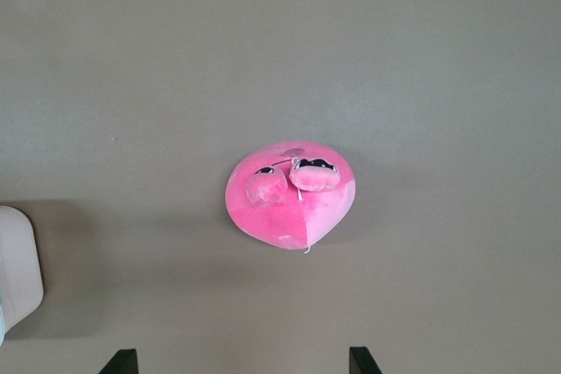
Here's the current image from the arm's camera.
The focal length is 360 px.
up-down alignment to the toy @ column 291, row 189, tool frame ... 6.8 cm up
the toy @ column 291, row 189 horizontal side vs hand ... Right
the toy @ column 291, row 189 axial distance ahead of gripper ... 28.0 cm
